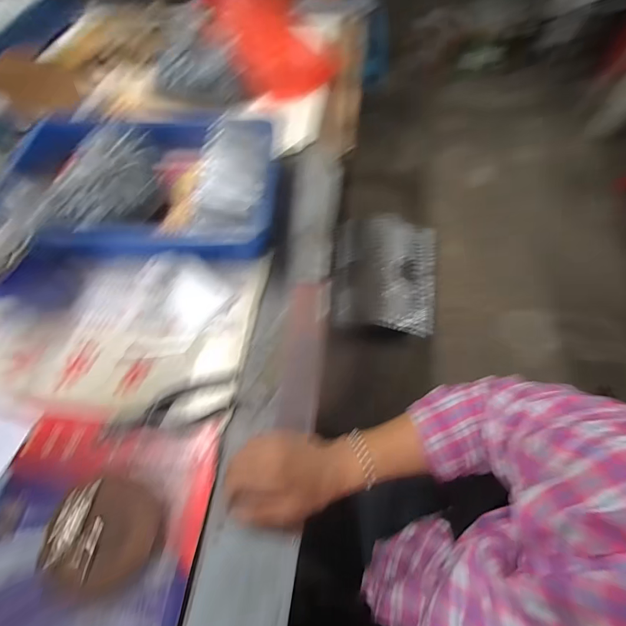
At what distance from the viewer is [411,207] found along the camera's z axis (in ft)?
4.688

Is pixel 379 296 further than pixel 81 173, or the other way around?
pixel 379 296

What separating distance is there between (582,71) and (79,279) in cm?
223.2

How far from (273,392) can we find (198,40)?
0.676 metres

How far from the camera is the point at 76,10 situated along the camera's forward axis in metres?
0.863

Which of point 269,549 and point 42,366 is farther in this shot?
point 42,366

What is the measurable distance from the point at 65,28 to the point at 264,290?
0.941 metres

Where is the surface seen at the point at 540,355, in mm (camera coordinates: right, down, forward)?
(759, 142, 1125)

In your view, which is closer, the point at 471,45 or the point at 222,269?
the point at 222,269

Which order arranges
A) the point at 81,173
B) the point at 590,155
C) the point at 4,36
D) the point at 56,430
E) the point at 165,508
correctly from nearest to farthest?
1. the point at 165,508
2. the point at 56,430
3. the point at 81,173
4. the point at 4,36
5. the point at 590,155

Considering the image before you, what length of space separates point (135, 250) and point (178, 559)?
42.8 centimetres

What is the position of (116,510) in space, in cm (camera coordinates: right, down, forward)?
(-21.2, 21.3, 36.4)

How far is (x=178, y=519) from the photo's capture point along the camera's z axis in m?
0.360

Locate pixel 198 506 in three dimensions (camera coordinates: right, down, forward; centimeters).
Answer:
(-12.4, 20.9, 36.6)

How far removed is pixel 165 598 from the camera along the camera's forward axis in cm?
32.9

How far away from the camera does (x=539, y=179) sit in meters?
1.805

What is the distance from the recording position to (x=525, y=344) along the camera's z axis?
1178 mm

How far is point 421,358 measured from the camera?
1169 mm

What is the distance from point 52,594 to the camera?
329 millimetres

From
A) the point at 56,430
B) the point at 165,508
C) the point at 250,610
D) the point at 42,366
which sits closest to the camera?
the point at 250,610

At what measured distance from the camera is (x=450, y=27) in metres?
1.878

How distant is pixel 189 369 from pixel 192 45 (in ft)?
2.038

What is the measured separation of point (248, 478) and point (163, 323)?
264 millimetres
